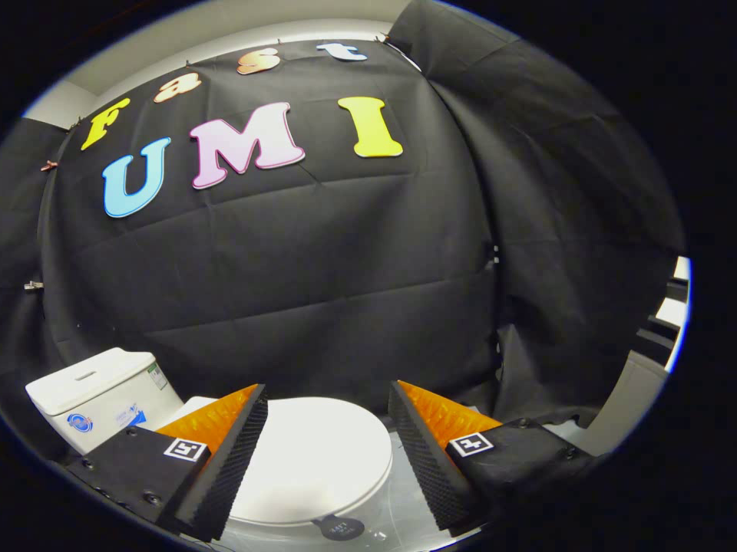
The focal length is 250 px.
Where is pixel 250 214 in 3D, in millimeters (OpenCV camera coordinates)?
(-334, -209, 637)

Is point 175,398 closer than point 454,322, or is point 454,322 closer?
point 175,398

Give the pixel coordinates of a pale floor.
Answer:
[402,498]

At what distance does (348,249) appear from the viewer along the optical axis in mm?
724

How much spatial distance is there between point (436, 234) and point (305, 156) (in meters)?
0.500

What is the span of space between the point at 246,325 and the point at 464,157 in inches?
40.26

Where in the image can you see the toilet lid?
(314, 460)

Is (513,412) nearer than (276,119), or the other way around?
(276,119)

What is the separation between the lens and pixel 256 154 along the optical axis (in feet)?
2.027

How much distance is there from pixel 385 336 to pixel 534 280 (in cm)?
55.4

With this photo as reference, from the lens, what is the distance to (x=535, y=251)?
655mm

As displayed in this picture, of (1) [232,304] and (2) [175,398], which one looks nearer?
(2) [175,398]

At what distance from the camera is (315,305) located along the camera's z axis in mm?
718

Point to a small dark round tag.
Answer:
(341, 527)

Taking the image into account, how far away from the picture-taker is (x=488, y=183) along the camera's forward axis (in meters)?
0.752

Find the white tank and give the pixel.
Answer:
[95,394]

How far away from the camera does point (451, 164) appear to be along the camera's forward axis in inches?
30.52

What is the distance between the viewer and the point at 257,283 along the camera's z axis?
2.187 ft

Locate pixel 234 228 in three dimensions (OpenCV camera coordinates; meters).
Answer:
(-0.382, -0.164, 0.629)

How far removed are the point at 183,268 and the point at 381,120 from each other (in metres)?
0.875

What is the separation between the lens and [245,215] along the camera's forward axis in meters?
0.633
